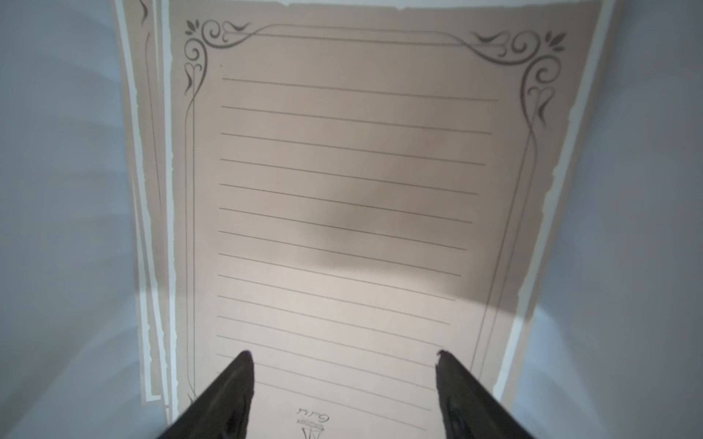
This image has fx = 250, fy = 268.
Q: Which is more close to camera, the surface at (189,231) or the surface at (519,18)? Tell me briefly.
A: The surface at (519,18), I think.
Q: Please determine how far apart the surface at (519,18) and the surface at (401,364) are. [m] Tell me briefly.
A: Roughly 0.152 m in a straight line.
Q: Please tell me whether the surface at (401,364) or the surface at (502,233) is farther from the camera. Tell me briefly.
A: The surface at (401,364) is more distant.
